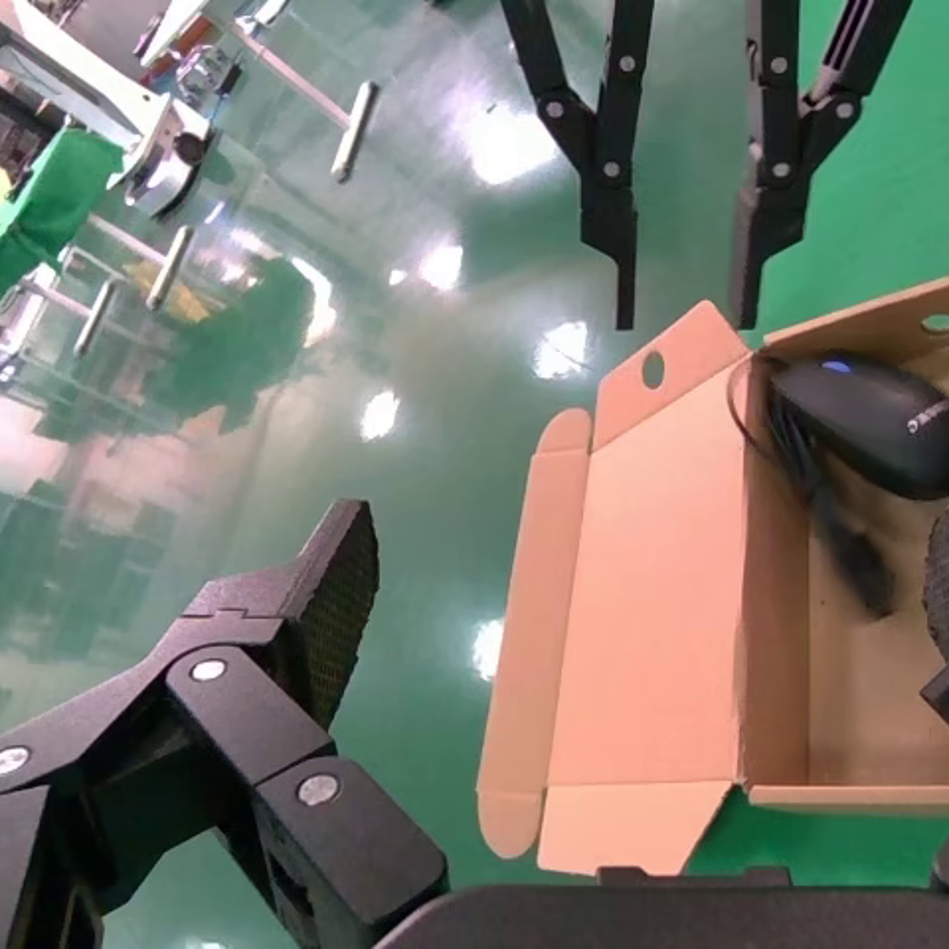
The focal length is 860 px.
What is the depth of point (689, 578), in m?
0.464
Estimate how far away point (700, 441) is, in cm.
48.7
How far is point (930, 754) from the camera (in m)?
0.377
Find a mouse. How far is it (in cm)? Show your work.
Location: (884, 420)
Endpoints: (846, 466), (909, 372)
Apparent size = √((909 - 846)² + (466 - 372)²) = 113 px
True size ≈ 5.4 cm
Distance from the camera = focal length × true size / apparent size = 860 × 5.4 / 113 = 41.1 cm
